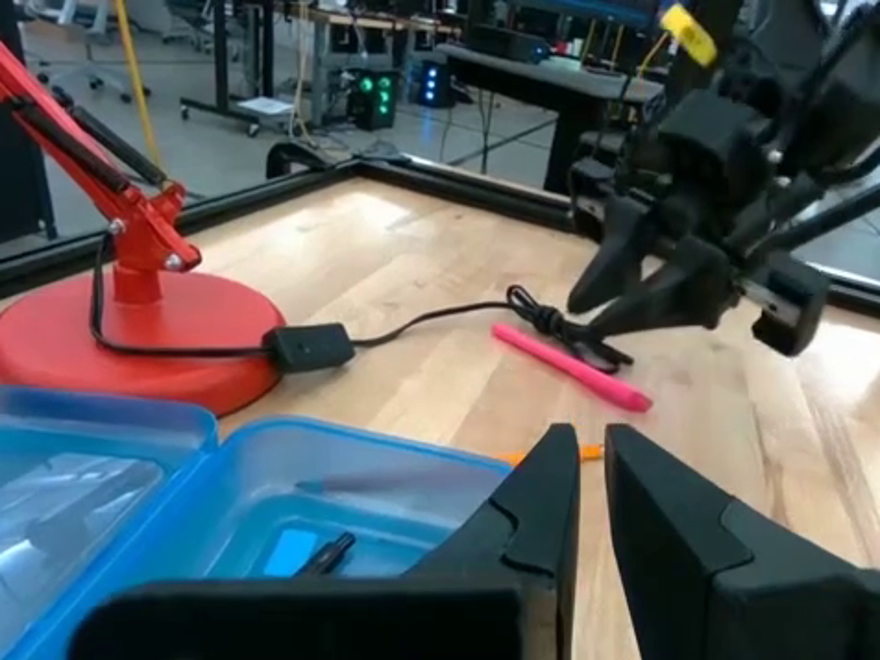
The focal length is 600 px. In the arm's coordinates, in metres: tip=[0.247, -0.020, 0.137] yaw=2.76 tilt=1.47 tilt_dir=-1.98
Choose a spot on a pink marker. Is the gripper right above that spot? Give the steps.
Pink marker: at (618, 391)
Going straight down, the gripper lands: below the image
Gap right in the image ≈ 0.085 m
Gap up in the image ≈ 0.273 m
Image right, in the arm's axes = (cos(yaw), sin(yaw)) = (cos(2.76), sin(2.76)) = (-0.928, 0.372)
Image up, in the arm's axes = (-sin(yaw), cos(yaw)) = (-0.372, -0.928)
Move = gap right · image right + gap up · image up = 0.085 · (-0.928, 0.372) + 0.273 · (-0.372, -0.928) = (-0.180, -0.222) m
Goal = tip + move = (0.247, -0.020) + (-0.180, -0.222) = (0.067, -0.242) m
Distance to move = √((-0.180)² + (-0.222)²) = 0.286 m
Lined up (within 0.02 m)? 0.286 ≥ 0.02, so no
